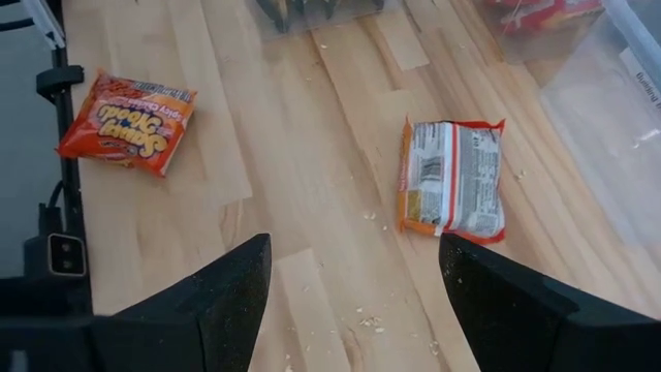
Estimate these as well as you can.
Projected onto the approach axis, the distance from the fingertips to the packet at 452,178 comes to 24.4 centimeters.
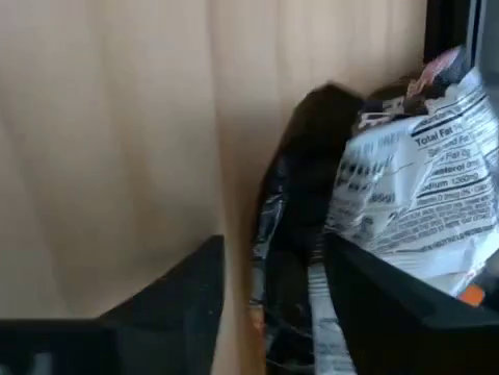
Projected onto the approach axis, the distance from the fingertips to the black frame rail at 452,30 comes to 8.3 centimeters.
